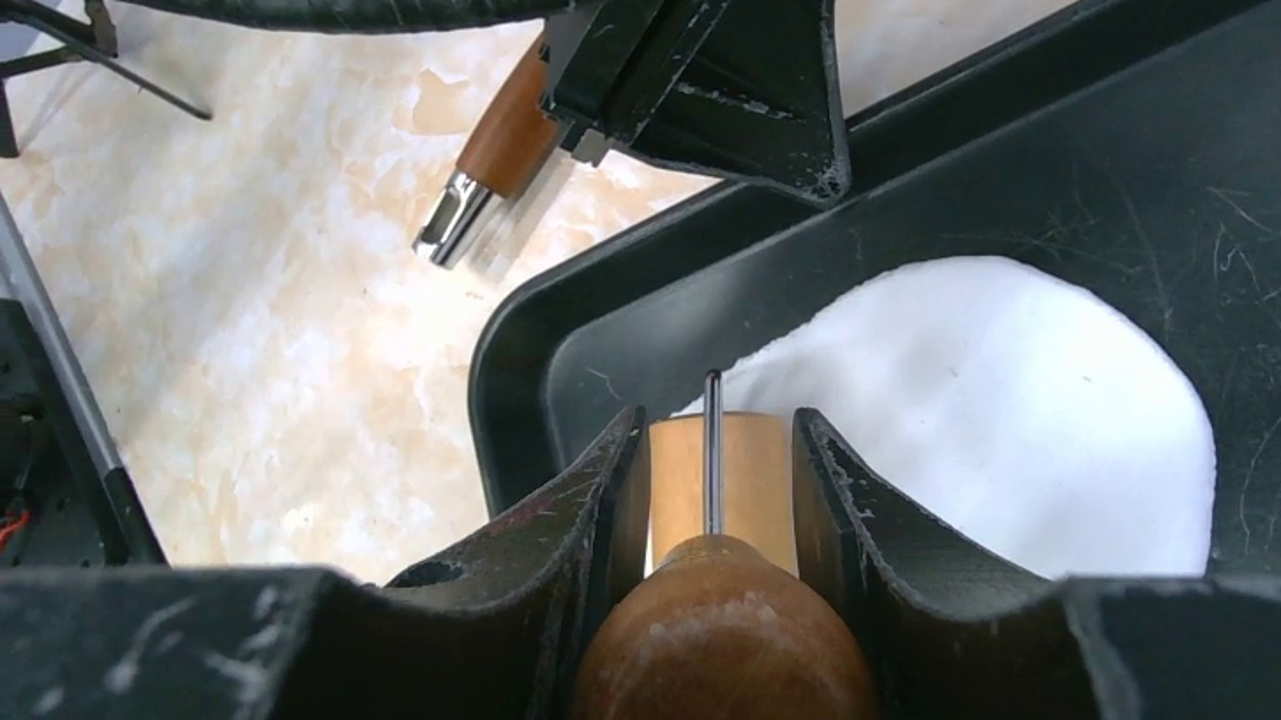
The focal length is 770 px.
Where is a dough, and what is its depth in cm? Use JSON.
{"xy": [1004, 397], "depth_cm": 21.1}
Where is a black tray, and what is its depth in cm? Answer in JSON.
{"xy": [1213, 145], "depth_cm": 21.2}
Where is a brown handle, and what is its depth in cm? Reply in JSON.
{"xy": [512, 142], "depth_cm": 28.6}
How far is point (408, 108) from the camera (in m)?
0.34
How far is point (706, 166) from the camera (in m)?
0.21
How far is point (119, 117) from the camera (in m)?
0.43
